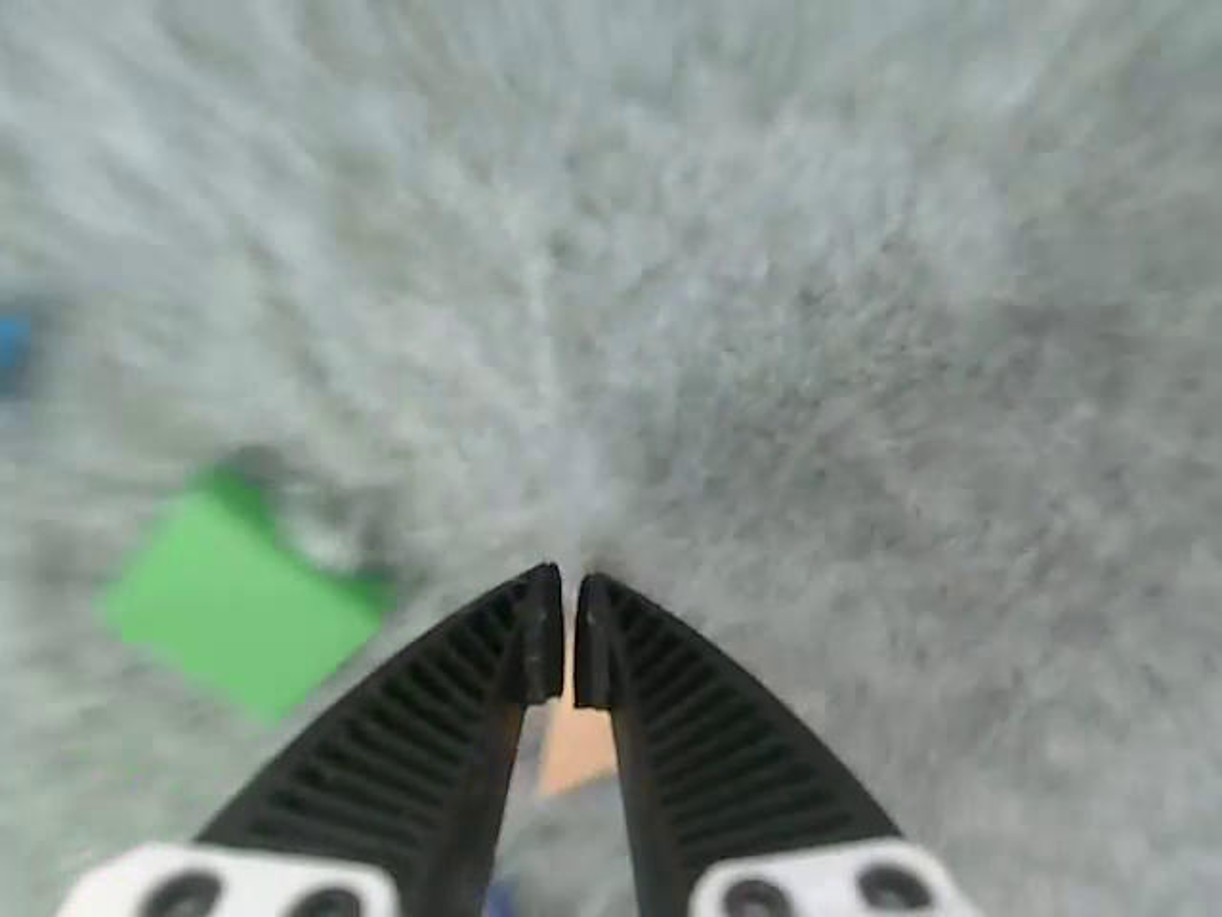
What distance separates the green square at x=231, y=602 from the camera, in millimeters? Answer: 139 mm
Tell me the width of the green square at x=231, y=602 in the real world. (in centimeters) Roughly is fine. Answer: 4 cm
